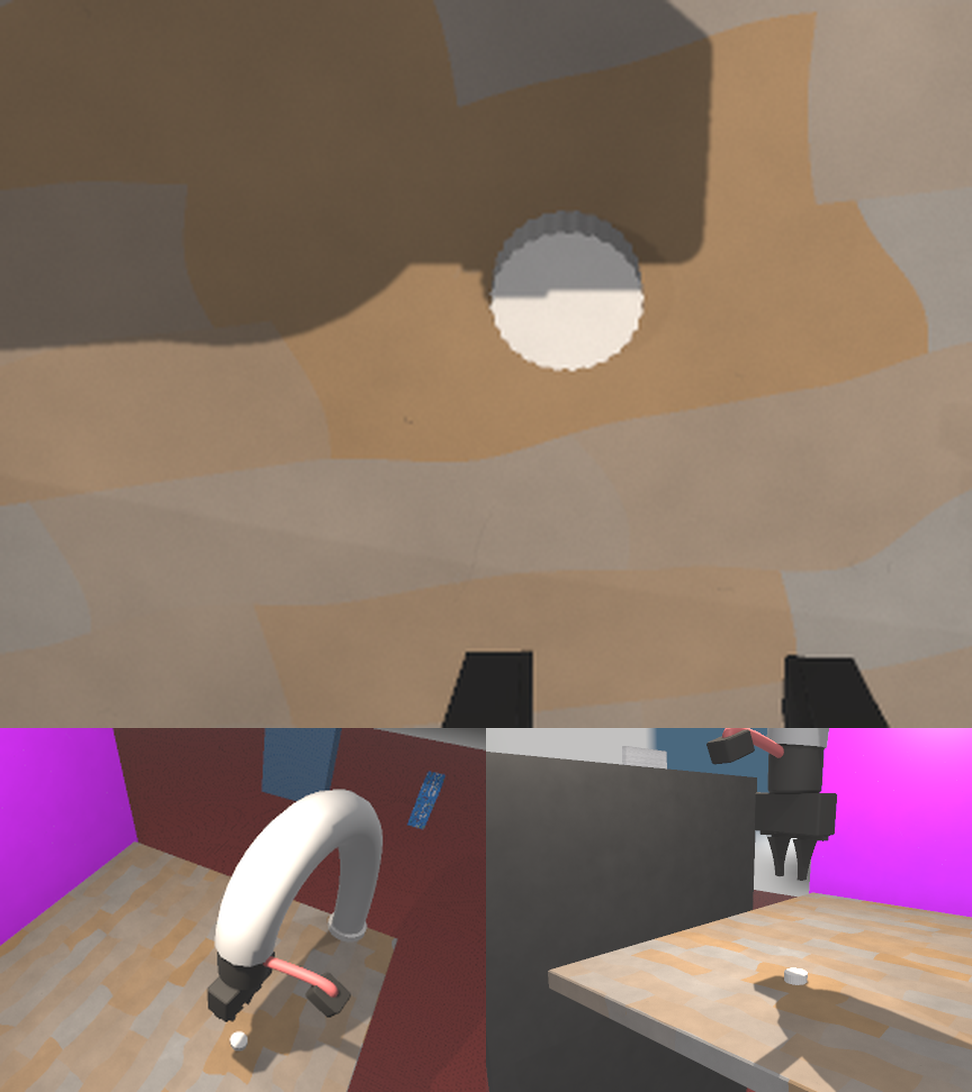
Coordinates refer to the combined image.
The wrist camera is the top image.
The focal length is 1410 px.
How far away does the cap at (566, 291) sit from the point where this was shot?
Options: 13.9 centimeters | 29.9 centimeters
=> 29.9 centimeters
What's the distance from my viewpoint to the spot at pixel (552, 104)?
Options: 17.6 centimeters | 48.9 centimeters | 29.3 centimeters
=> 29.3 centimeters
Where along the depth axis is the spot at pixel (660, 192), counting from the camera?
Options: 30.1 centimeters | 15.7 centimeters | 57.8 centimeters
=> 30.1 centimeters
